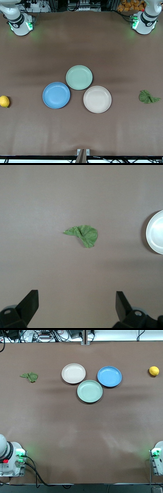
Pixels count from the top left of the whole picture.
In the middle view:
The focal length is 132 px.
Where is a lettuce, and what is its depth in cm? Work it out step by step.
Position in the image: (83, 235)
Edges: (72, 227), (95, 241)
Span in the image = √((95 − 72)² + (241 − 227)²) = 27 px
Actual span ≈ 12.1 cm
Distance = focal length × actual span ÷ span in the image = 132 × 12.1 ÷ 27 = 59.2 cm
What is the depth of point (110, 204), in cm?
57.6
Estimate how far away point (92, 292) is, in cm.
62.8
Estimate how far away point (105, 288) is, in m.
0.625
